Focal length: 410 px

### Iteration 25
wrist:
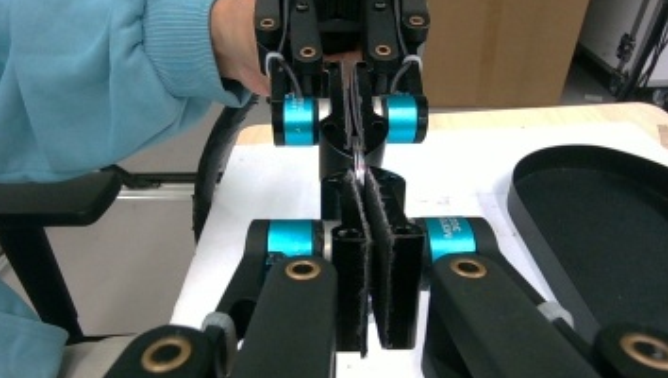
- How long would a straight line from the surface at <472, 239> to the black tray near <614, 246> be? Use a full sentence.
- distance from the surface at <472, 239> to the black tray near <614, 246> is roughly 33.7 centimetres

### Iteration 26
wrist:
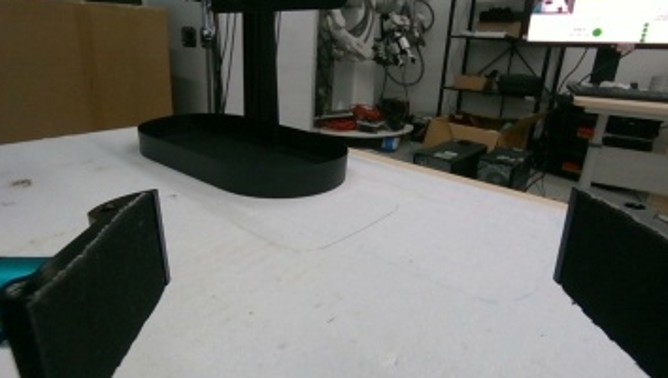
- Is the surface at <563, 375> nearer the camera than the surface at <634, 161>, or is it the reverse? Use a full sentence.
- In this photo, of the surface at <563, 375> and the surface at <634, 161>, the one closer to the camera is the surface at <563, 375>.
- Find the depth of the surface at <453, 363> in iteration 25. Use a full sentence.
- Looking through the camera, the surface at <453, 363> in iteration 25 is about 7.3 centimetres away.
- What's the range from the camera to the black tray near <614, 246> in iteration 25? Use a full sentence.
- The z-distance from the camera to the black tray near <614, 246> in iteration 25 is 35.8 centimetres.
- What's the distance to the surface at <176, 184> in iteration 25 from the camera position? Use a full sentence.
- The camera is separated from the surface at <176, 184> in iteration 25 by 157.7 centimetres.
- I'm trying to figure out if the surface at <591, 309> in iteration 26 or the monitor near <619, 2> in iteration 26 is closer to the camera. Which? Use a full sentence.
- Out of the surface at <591, 309> in iteration 26 and the monitor near <619, 2> in iteration 26, closest to the camera is the surface at <591, 309> in iteration 26.
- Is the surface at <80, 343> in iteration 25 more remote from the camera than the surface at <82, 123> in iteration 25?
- yes
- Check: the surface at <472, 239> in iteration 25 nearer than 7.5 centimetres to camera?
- no
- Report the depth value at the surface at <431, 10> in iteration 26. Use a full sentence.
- The range from the camera to the surface at <431, 10> in iteration 26 is 336.2 centimetres.
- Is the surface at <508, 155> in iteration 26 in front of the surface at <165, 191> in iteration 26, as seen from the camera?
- no
